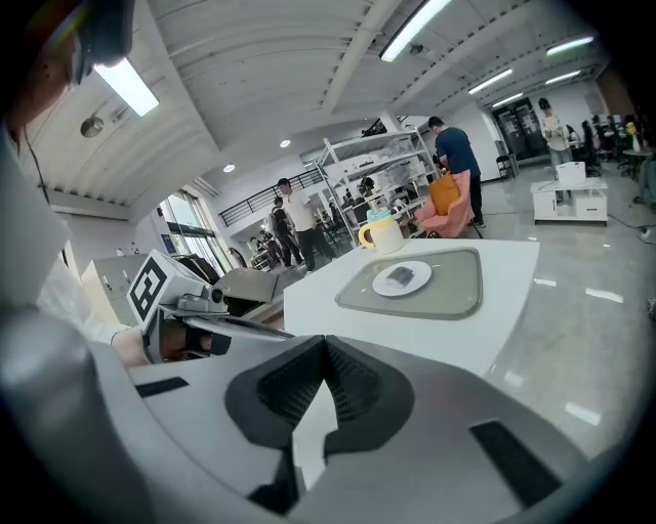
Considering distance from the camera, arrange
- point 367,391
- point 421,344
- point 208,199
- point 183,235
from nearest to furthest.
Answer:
1. point 367,391
2. point 421,344
3. point 183,235
4. point 208,199

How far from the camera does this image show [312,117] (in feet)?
7.153

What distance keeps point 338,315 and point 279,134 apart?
301.2 cm

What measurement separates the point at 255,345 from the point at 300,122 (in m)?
3.248

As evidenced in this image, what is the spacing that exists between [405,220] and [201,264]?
3880 mm

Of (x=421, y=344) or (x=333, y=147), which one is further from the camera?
(x=333, y=147)

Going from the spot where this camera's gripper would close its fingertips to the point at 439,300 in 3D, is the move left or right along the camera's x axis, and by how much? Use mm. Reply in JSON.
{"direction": "right", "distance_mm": 222}

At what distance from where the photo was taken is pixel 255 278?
117.70 inches

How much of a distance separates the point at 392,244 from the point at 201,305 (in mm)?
596

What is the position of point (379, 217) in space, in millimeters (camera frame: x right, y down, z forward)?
(199, -160, 562)

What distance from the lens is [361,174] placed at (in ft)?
7.420

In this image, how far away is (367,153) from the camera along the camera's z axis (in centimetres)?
251.3

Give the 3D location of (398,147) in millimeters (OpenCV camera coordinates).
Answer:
(1221, -1934, 2204)

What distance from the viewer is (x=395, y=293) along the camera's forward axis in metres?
0.345

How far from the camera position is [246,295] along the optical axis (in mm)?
2286

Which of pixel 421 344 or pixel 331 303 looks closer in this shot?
pixel 421 344

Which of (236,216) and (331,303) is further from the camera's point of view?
(236,216)

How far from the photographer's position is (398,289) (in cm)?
35.7

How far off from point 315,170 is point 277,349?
22.249 ft

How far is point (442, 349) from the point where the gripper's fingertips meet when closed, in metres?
0.203

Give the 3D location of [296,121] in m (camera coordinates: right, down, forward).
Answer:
(-0.532, -2.398, 2.130)

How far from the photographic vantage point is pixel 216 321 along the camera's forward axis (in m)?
0.129

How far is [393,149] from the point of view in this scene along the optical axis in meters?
2.269

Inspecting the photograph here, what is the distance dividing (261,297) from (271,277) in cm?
106.1

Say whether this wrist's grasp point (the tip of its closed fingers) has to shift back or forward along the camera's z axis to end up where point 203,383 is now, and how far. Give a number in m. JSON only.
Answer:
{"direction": "back", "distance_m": 0.063}

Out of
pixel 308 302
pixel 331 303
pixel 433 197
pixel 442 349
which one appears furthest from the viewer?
pixel 433 197

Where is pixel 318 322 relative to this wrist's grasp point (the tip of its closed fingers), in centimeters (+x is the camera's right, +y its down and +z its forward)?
(-1.8, 11.9, 29.6)
